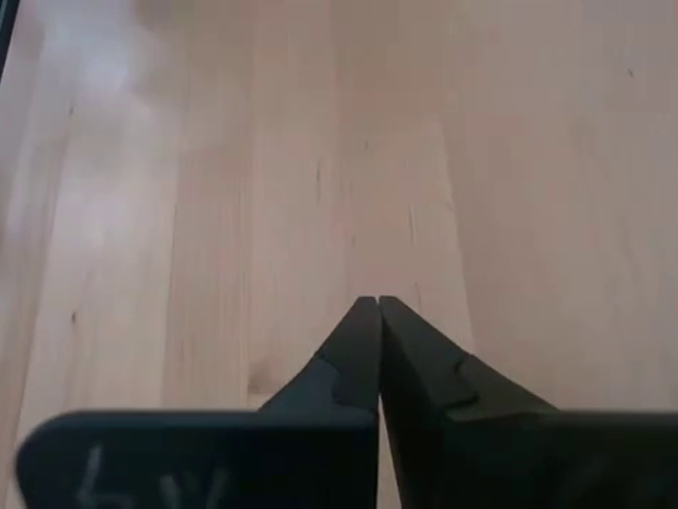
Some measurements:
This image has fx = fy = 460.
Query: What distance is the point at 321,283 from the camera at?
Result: The depth is 19.0 centimeters.
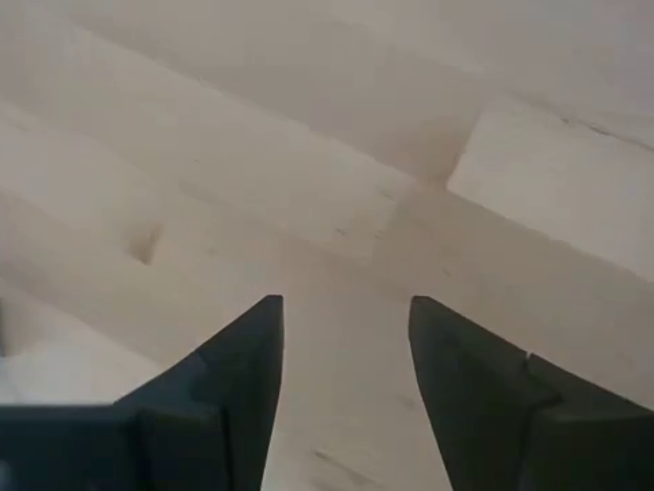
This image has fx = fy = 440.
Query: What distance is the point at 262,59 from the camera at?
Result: The depth is 19.2 centimeters.
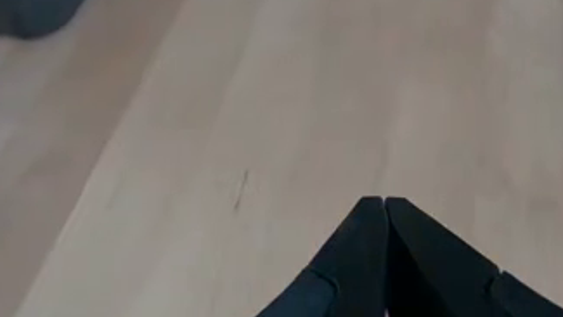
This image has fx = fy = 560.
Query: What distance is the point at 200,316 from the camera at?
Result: The depth is 25.2 centimeters.
